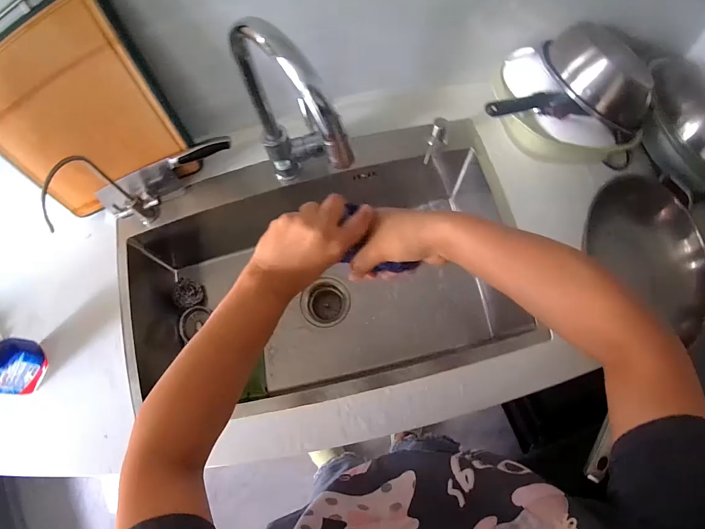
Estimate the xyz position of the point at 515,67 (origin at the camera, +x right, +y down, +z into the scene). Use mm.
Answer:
(286, -354, 570)

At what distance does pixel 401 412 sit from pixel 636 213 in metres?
0.560

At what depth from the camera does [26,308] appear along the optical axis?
63.1cm

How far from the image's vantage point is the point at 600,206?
1.979 feet

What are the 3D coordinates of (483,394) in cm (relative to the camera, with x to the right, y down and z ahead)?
(20.5, 19.8, 54.7)

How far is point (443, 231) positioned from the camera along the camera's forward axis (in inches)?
13.38

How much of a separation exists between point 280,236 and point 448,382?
359 millimetres

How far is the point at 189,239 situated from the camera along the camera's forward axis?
0.929 m

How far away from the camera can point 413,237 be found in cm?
35.1

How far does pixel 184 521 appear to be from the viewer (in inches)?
7.65

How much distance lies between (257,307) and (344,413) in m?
0.305

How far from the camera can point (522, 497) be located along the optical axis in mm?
217

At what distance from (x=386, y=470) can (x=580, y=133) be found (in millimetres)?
604

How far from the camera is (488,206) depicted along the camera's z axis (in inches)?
27.32

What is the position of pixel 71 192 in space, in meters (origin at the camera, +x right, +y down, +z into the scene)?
(-0.548, -0.157, 0.598)

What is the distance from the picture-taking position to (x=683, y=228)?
20.50 inches
